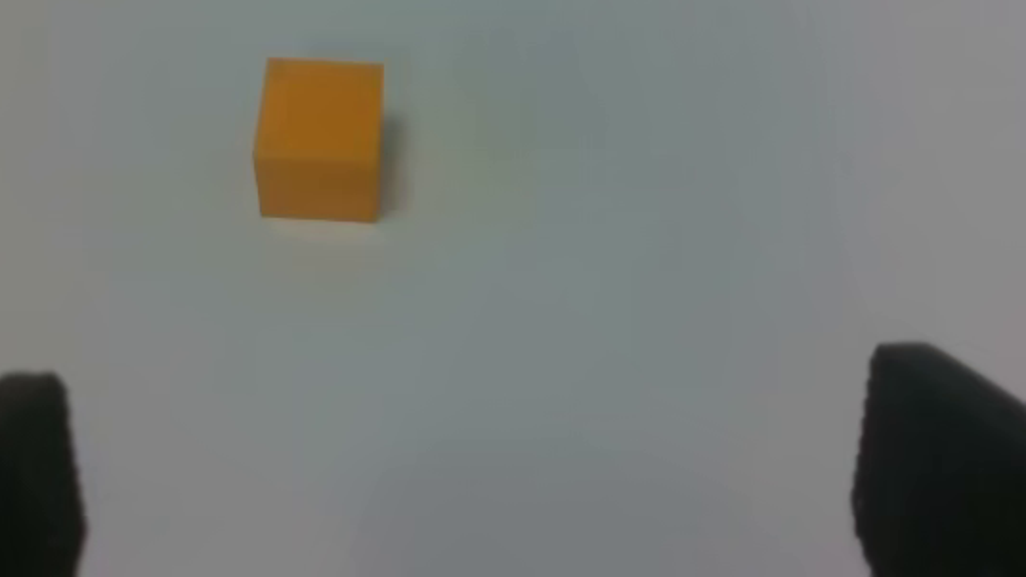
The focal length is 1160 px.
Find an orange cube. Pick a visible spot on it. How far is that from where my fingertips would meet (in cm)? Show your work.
Where the fingertips would meet: at (442, 409), depth ≈ 12.0 cm
Orange cube: at (320, 138), depth ≈ 37.8 cm
Forward = object depth − fingertip depth = 37.8 − 12.0 = 25.8 cm
Right of the fingertips ≈ -3.5 cm
Down from the fingertips ≈ -2.4 cm
Distance = √(forward² + right² + down²) = √(25.8² + (-3.5)² + (-2.4)²) = 26.1 cm
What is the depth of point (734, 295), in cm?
39.3
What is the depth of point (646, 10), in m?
0.469
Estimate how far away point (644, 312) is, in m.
0.387
